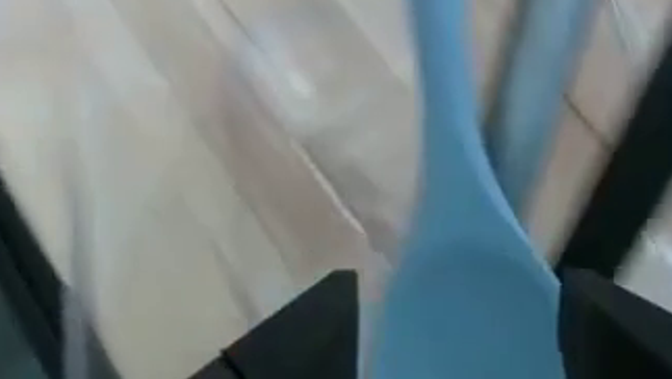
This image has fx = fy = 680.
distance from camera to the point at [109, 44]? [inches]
It's about 10.7 inches away.
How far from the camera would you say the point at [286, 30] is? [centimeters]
Its depth is about 25.5 centimeters.
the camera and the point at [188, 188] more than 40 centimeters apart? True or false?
False
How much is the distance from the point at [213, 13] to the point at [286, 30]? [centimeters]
About 3.0 centimeters apart.
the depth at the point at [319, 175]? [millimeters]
239 millimeters or so.
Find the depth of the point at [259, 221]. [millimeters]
It's roughly 242 millimeters from the lens.
